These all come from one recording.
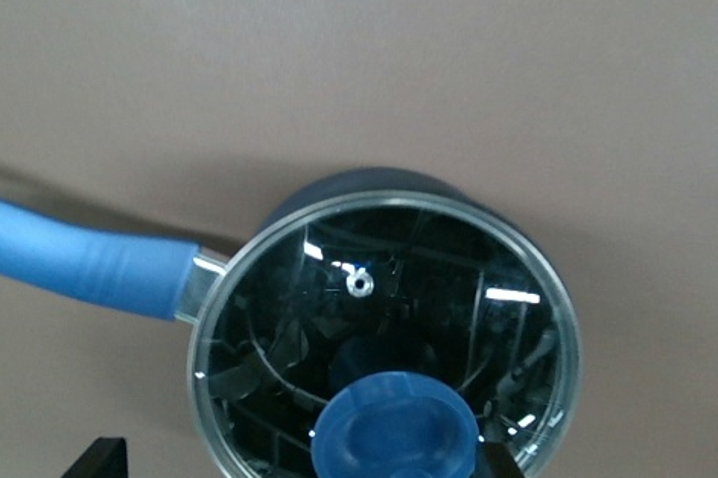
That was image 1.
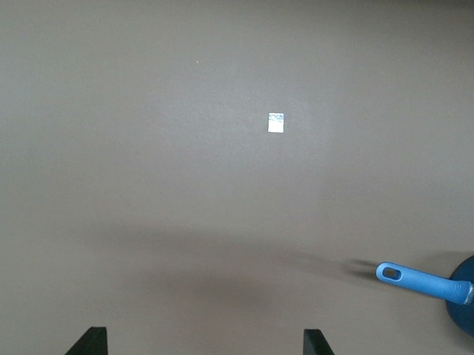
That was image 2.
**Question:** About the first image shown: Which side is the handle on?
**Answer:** Left.

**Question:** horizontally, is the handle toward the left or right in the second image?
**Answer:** Right.

